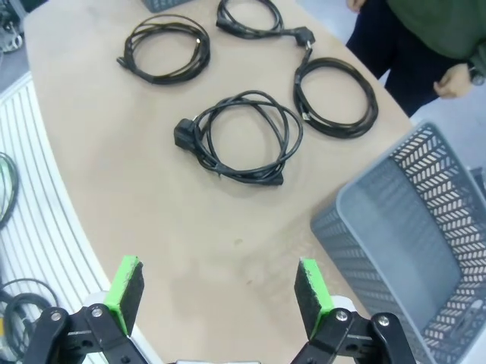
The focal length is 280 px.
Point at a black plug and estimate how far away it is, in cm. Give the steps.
Pixel: (184, 138)
Endpoints: (184, 118), (184, 149)
Size in pixels = 149 - 118 = 31 px
Actual size ~ 4.6 cm
Distance = focal length * actual size / size in pixels = 280 * 4.6 / 31 = 41.5 cm
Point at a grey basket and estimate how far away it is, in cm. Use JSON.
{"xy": [400, 231], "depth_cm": 39.9}
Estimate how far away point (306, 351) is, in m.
0.069
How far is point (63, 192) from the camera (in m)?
0.523
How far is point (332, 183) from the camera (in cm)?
41.5
